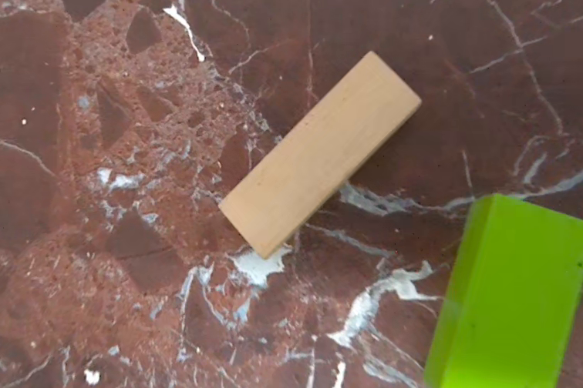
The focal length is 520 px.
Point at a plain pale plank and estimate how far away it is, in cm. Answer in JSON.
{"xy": [369, 105], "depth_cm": 18.3}
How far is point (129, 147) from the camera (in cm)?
21.1
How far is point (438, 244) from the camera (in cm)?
18.8
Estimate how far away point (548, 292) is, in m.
0.153
